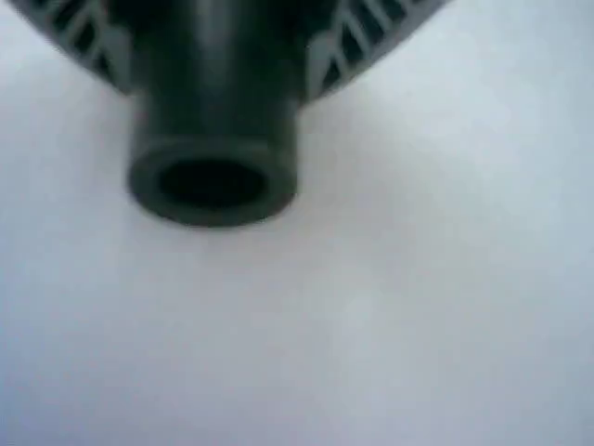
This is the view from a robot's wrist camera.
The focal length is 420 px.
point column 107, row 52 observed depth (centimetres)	7.5
